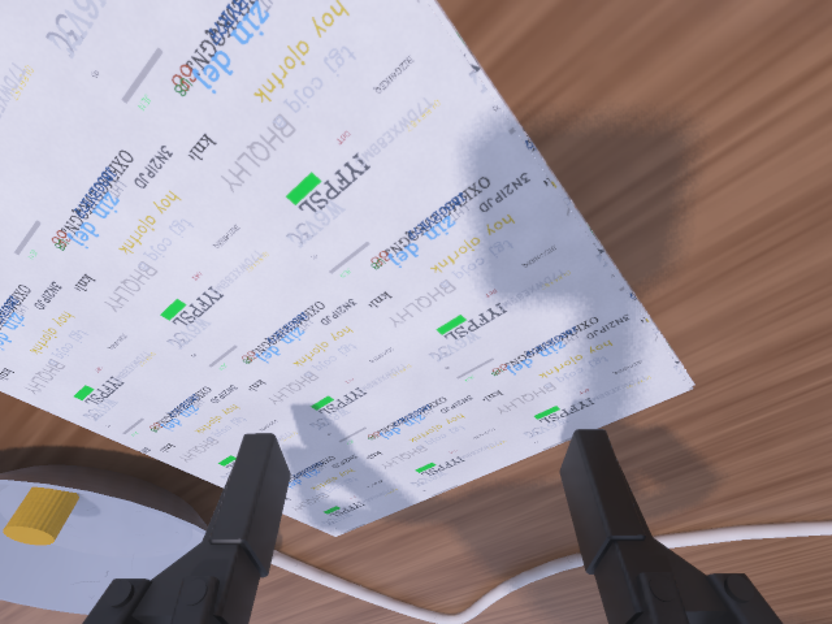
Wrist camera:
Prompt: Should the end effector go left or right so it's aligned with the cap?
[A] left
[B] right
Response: A

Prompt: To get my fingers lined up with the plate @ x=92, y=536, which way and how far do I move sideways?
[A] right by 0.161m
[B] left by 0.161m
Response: B

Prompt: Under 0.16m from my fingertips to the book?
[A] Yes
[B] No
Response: A

